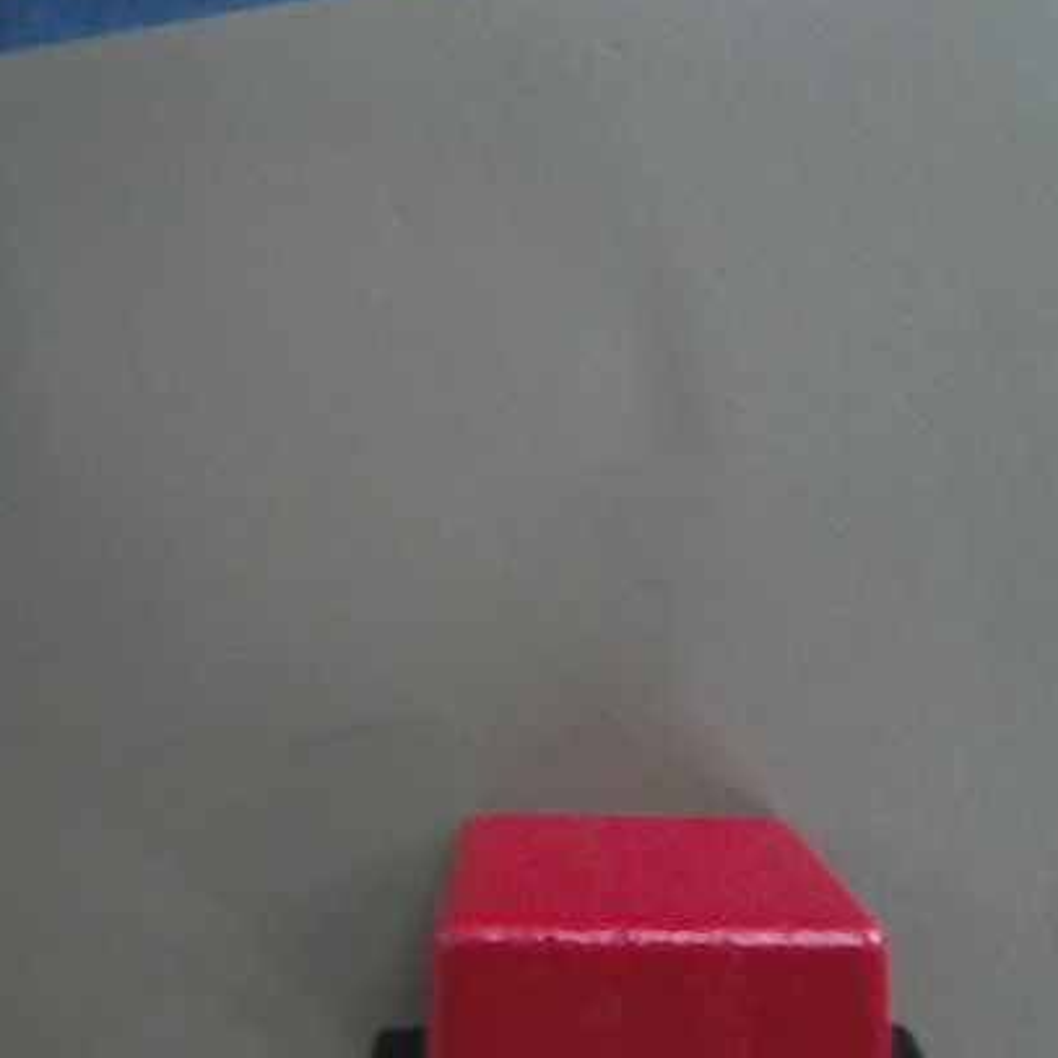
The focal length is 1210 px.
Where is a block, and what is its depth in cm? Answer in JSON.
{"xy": [596, 934], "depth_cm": 13.4}
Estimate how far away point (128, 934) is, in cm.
17.5
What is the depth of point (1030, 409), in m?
0.186
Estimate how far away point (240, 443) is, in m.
0.181
